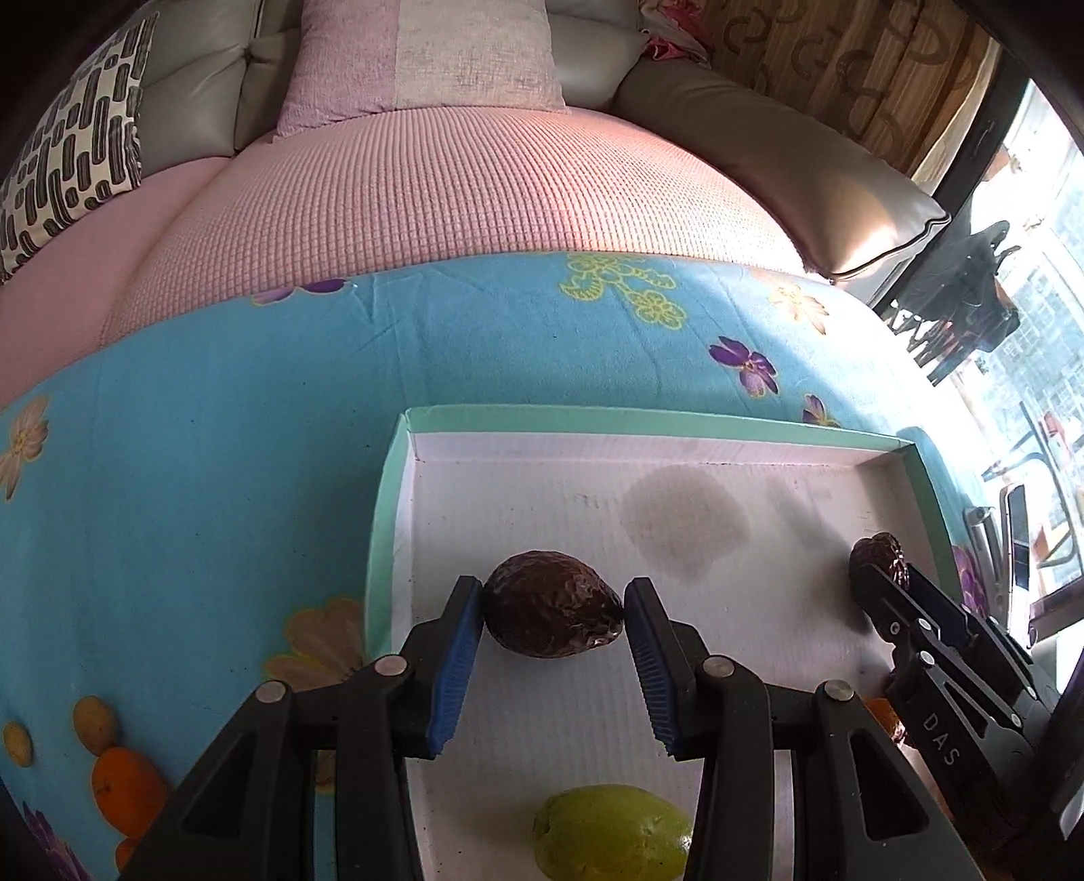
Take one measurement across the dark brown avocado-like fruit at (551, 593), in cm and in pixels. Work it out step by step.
Actual span: about 3.2 cm
Endpoints: (549, 550), (555, 658)
Apparent span = sqrt((555 - 549)^2 + (658 - 550)^2) = 108 px
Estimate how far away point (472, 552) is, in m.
0.14
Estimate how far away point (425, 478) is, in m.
0.15
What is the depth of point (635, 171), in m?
0.33
